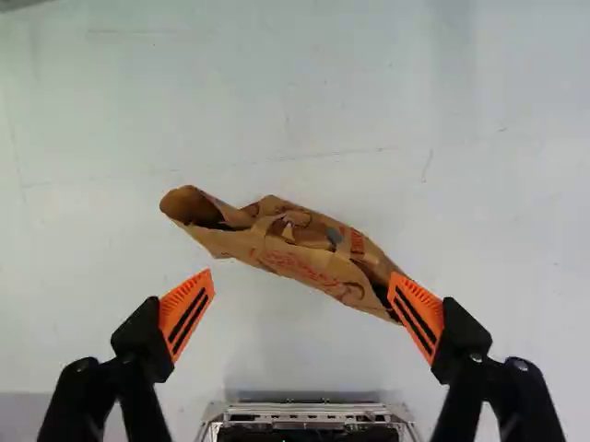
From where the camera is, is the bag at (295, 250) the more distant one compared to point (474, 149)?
No.
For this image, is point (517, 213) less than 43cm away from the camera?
No.
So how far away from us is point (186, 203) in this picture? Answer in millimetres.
Looks like 297mm.
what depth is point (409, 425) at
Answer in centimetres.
Somewhere near 57.3cm.
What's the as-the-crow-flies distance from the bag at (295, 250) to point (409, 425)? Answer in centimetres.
It comes to 63.0cm.
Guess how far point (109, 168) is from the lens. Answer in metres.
The camera is 0.571m from point (109, 168).
